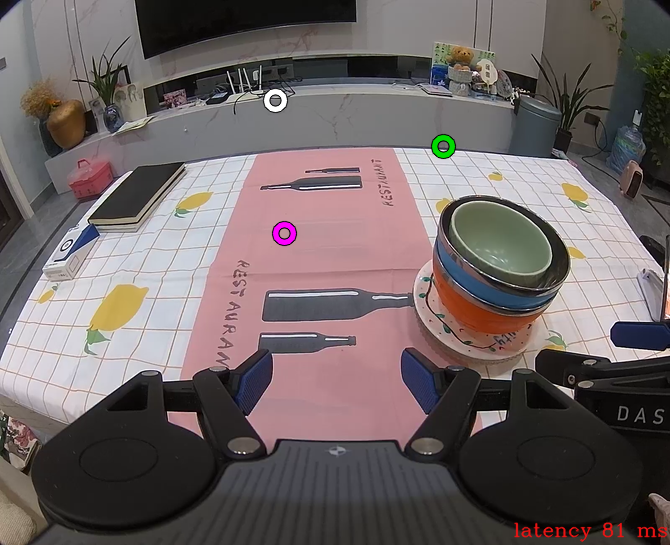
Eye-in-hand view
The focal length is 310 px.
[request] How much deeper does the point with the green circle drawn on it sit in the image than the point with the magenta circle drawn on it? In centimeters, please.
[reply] 111.0
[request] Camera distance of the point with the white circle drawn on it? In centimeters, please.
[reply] 135.7
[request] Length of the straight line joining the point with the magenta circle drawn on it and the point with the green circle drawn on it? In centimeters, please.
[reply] 145.5
